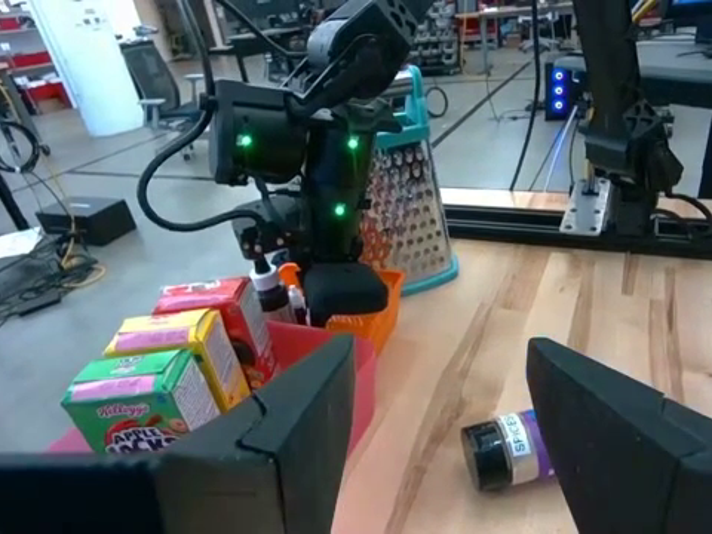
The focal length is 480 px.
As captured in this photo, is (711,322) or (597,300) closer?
(711,322)

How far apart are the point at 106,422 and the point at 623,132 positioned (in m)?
0.549

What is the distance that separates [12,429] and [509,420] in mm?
2053

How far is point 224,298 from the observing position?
39.1 centimetres

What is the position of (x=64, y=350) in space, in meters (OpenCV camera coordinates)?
(-1.260, 0.365, 2.191)

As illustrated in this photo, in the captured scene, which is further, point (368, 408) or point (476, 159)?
point (476, 159)

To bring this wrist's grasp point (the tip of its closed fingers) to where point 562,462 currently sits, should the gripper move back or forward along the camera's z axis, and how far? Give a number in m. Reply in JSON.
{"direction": "back", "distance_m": 0.023}

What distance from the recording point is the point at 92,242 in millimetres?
3090

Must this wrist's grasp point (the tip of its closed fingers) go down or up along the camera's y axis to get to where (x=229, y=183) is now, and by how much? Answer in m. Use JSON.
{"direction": "up", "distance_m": 0.083}

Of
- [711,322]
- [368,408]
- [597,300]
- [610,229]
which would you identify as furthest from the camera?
[610,229]

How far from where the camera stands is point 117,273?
2743mm

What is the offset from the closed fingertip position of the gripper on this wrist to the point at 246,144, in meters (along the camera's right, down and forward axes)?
(-0.097, -0.108, 0.246)

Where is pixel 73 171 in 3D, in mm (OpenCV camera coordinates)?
(-2433, -829, 4372)

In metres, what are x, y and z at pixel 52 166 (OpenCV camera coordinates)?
(-2.738, -0.909, 4.596)

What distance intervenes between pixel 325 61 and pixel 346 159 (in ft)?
0.239

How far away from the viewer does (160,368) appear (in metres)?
0.322

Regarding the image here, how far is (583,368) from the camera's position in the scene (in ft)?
0.274

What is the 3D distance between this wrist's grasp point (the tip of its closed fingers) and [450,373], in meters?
0.358

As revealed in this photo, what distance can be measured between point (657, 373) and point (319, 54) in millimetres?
388

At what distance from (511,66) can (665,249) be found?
5313 mm

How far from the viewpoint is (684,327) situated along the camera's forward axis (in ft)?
1.446

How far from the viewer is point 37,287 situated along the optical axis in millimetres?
2704

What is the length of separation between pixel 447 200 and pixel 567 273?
272 mm

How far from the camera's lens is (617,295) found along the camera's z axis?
0.500 metres

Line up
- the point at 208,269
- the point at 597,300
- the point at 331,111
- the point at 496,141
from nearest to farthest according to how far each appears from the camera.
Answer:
the point at 331,111, the point at 597,300, the point at 208,269, the point at 496,141

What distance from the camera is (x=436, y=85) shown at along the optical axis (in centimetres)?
509.1

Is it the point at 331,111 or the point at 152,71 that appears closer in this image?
the point at 331,111
